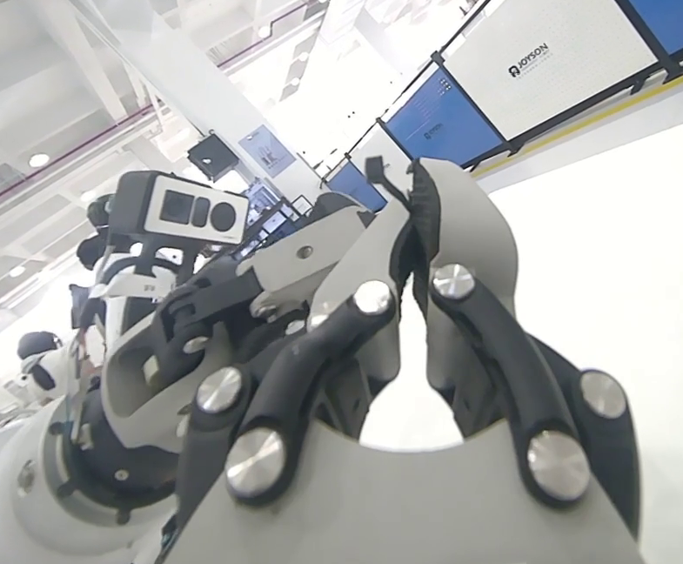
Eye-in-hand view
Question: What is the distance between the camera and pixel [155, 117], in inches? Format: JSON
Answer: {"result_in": 260.5}

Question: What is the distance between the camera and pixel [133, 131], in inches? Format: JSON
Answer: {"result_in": 264.5}

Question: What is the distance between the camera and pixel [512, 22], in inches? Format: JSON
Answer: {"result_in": 80.2}

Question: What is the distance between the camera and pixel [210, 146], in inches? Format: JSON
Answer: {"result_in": 200.6}

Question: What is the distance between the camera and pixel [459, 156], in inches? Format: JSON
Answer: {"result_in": 130.4}

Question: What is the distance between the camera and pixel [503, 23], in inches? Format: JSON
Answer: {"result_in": 82.0}

